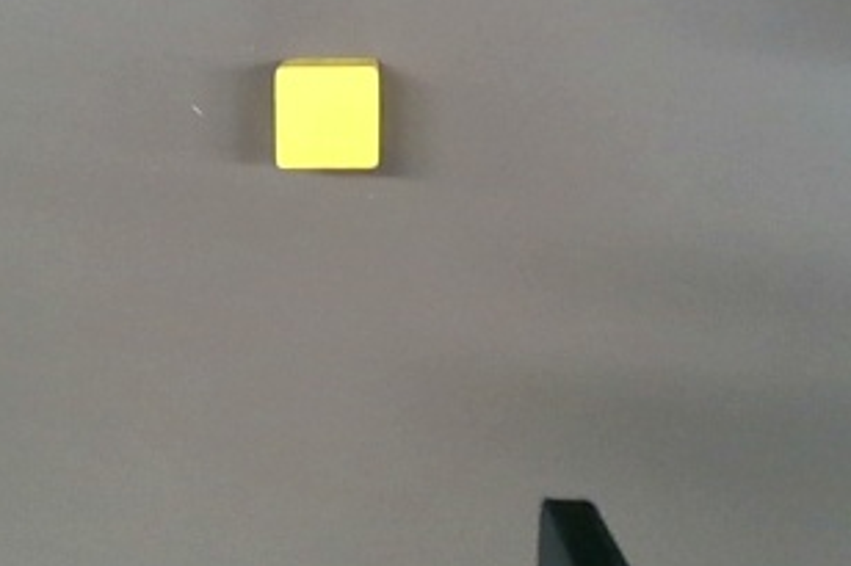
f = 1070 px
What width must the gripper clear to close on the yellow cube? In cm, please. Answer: 5 cm
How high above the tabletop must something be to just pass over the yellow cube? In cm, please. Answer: 5 cm
